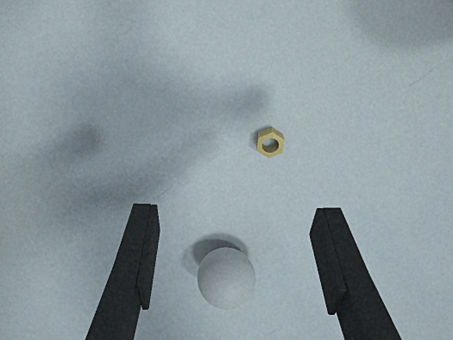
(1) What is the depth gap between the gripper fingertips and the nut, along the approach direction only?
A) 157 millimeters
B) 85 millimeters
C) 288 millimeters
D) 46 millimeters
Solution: B) 85 millimeters
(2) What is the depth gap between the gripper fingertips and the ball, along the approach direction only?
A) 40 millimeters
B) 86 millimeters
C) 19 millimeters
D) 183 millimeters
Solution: A) 40 millimeters
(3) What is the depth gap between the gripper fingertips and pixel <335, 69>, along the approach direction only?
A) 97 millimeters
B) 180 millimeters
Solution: A) 97 millimeters
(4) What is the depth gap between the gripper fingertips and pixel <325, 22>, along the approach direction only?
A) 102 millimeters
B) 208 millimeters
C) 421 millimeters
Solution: A) 102 millimeters
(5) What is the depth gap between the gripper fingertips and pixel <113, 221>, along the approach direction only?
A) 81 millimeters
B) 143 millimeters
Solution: A) 81 millimeters
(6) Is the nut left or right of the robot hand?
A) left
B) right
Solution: B) right
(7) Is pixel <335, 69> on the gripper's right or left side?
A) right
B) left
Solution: A) right
